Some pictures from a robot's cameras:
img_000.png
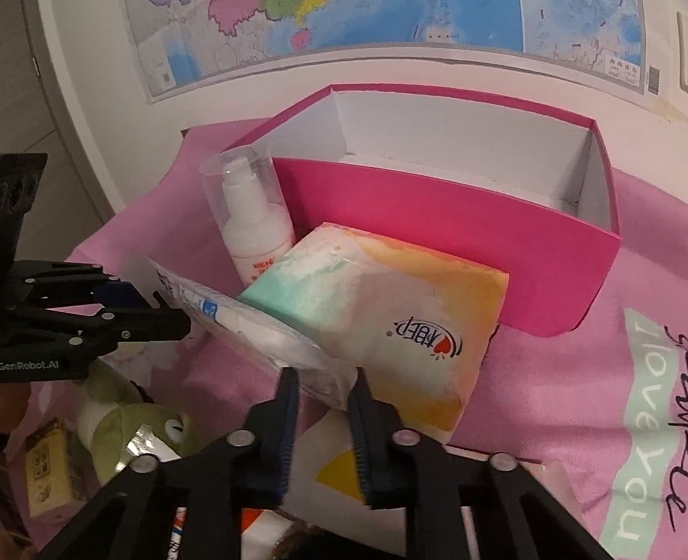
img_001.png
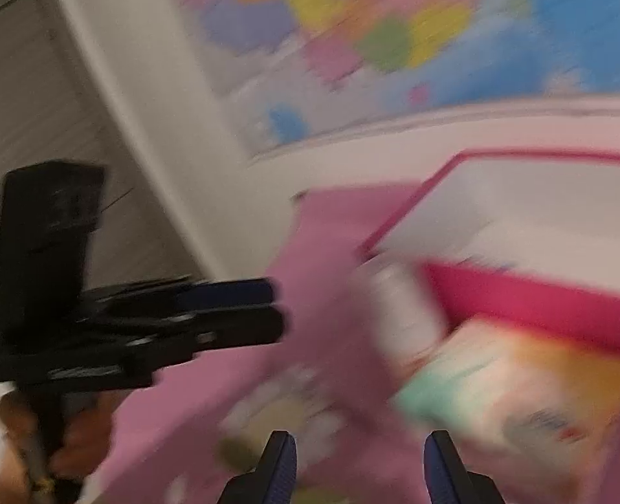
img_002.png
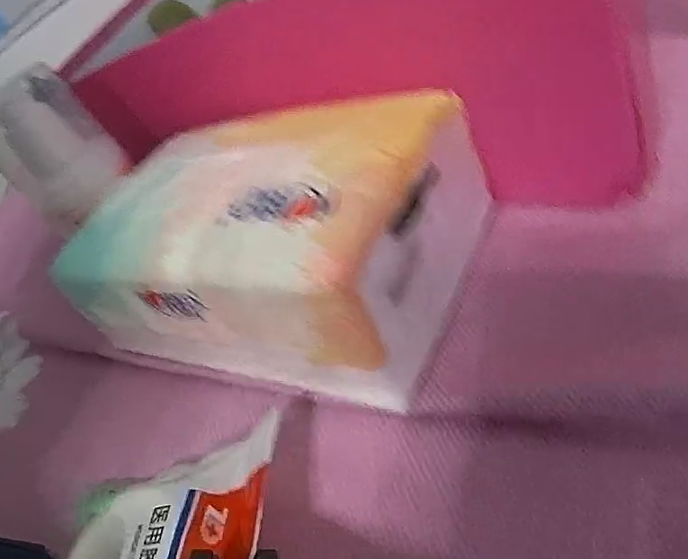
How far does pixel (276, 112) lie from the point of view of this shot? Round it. Its depth is about 20 cm.
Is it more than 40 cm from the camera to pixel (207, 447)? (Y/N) N
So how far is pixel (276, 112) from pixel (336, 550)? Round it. It comes to 15 cm.
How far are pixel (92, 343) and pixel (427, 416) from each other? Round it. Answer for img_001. Looks like 18 cm.
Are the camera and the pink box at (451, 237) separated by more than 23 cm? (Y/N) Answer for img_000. N
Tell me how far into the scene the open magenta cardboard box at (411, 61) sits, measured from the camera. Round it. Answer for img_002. Depth: 16 cm.
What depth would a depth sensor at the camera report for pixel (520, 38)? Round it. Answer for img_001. 31 cm from the camera.
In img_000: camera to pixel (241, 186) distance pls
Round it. Maybe 17 cm.
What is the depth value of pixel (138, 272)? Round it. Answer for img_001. Approximately 142 cm.
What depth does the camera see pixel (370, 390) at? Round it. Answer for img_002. 14 cm from the camera.
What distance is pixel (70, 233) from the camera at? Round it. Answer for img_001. 18 cm, roughly.
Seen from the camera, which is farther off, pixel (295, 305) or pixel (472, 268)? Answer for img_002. Pixel (472, 268) lies farther out.
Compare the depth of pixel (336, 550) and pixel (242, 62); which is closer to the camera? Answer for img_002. Going with pixel (336, 550).
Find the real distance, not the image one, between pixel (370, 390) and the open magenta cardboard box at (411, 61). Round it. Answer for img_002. Straight line: 10 cm.
